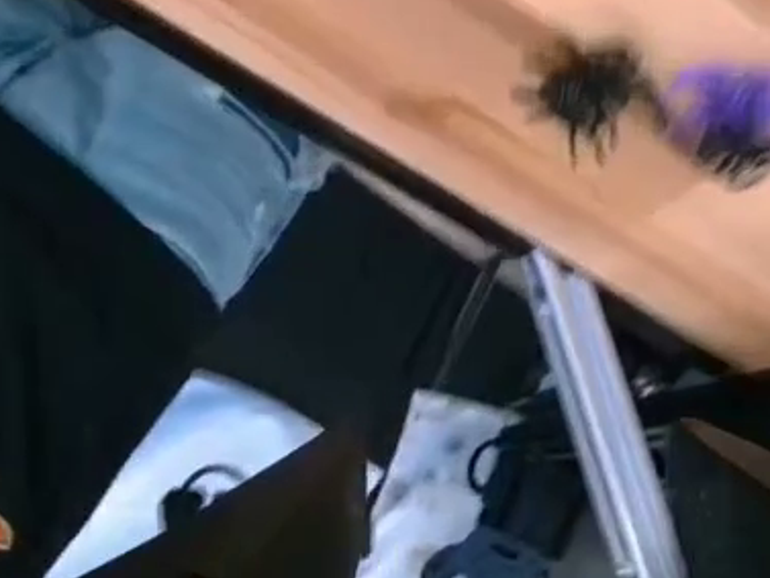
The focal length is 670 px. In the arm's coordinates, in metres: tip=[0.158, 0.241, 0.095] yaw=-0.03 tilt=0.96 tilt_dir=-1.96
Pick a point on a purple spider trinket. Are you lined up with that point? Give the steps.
Purple spider trinket: pixel (726, 99)
Going straight down, the gripper lands at: (728, 24)
Error right in the image ≈ 0.007 m
Error up in the image ≈ -0.020 m
Image right, in the arm's axes = (cos(yaw), sin(yaw)) = (cos(-0.03), sin(-0.03)) = (1.000, -0.030)
Image up, in the arm's axes = (-sin(yaw), cos(yaw)) = (0.030, 1.000)
Move = error right × image right + error up × image up = 0.007 × (1.000, -0.030) + (-0.020) × (0.030, 1.000) = (0.006, -0.020) m
Target = tip + move = (0.158, 0.241) + (0.006, -0.020) = (0.164, 0.221) m
Distance to move = √(0.006² + (-0.020)²) = 0.021 m
Lined up (within 0.02 m)? 0.021 ≥ 0.02, so no
